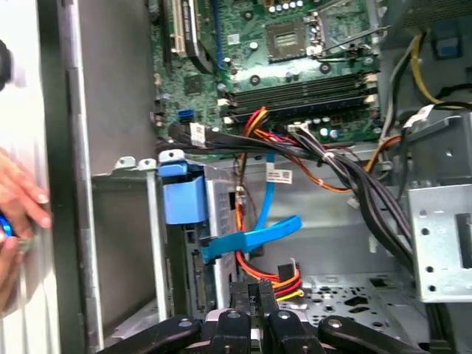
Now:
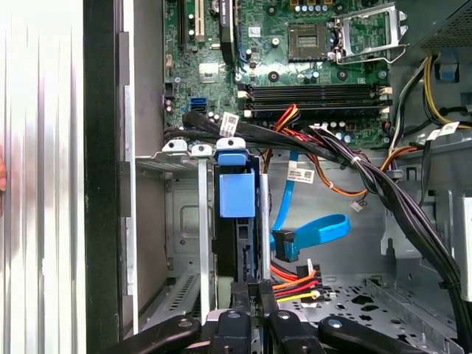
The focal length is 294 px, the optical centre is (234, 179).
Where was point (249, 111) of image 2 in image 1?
[229, 118]
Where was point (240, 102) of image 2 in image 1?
[222, 109]
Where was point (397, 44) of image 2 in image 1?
[376, 28]
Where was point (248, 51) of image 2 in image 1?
[227, 59]
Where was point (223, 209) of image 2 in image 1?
[168, 217]
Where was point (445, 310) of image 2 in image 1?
hidden
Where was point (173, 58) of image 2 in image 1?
[161, 76]
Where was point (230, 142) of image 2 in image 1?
[171, 154]
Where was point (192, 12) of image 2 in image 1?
[172, 32]
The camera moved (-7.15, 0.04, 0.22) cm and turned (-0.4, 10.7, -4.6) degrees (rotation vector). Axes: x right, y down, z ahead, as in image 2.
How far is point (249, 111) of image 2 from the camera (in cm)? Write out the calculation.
In image 1: (229, 118)
Lens distortion: small
Corrected for the turn = (229, 118) rotated by (0.4, -10.7, 4.6) degrees = (178, 112)
Parallax in x = 178 - 249 = -71 px
Pixels from centre = 178 - 234 = -56 px
Depth = (focal length * move right - pixels from centre * move ahead) / parallax = (294 * (-7.15) - (-56) * 0.22) / (-71) = (-2102.1 - (-12.32)) / (-71) = -2089.78 / (-71) = 29.4 cm
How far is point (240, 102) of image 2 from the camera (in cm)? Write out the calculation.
In image 1: (222, 109)
Lens distortion: small
Corrected for the turn = (222, 109) rotated by (0.4, -10.7, 4.6) degrees = (172, 102)
Parallax in x = 172 - 240 = -68 px
Pixels from centre = 172 - 234 = -62 px
Depth = (focal length * move right - pixels from centre * move ahead) / parallax = (294 * (-7.15) - (-62) * 0.22) / (-68) = (-2102.1 - (-13.64)) / (-68) = -2088.46 / (-68) = 30.7 cm
